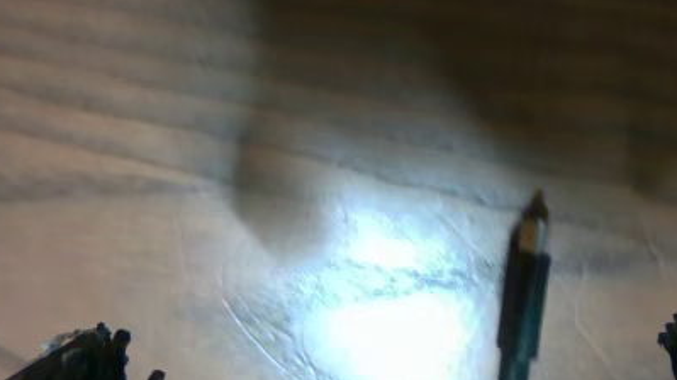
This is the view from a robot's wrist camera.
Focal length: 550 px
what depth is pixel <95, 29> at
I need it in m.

Looks like 0.129 meters.

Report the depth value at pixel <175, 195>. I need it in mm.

139 millimeters.

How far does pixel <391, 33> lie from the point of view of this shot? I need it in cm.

Close to 11.6 centimeters.

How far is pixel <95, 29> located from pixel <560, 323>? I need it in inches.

About 5.1 inches, straight-line.

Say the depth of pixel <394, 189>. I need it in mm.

Around 127 millimeters.

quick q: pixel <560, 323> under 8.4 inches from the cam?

Yes.

